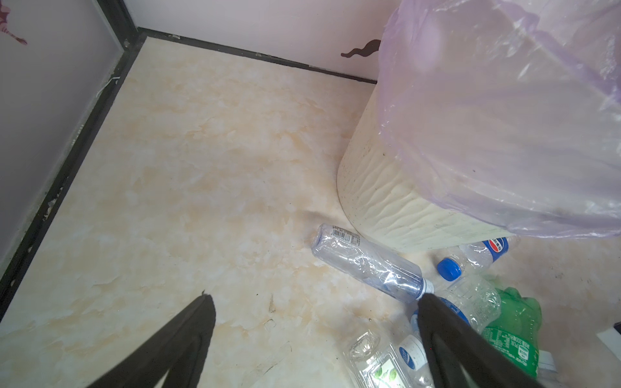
Question: How much more must the gripper move forward for its fingers to be level with the green bottle?
Answer: about 119 millimeters

Question: what's the side-to-side gap from the fingers to the green bottle
Answer: 276 millimeters to the right

Question: For the gripper to line up with the green bottle, what vertical move in the tool frame is needed?
Answer: 222 millimeters down

